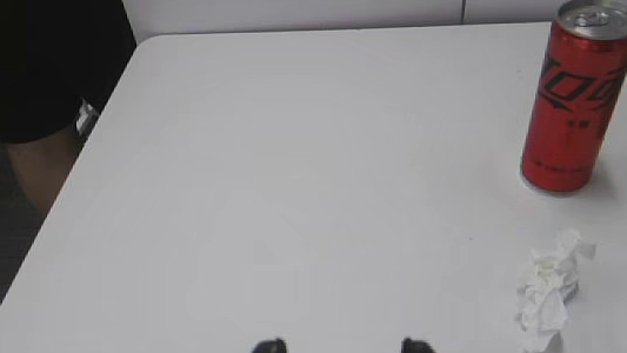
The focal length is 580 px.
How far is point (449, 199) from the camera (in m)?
0.471
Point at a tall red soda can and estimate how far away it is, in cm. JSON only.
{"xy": [575, 94], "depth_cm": 40.2}
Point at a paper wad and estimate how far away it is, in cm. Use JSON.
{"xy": [551, 290], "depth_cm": 37.6}
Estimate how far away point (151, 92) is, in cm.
61.7
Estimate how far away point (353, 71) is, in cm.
61.0
